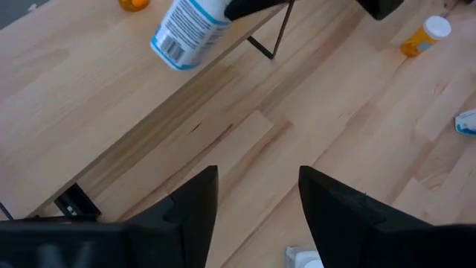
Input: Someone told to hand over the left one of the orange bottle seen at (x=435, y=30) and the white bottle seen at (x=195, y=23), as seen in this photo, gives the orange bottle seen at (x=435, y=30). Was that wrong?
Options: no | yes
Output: yes
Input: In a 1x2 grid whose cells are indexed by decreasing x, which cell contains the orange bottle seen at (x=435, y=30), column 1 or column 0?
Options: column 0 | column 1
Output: column 0
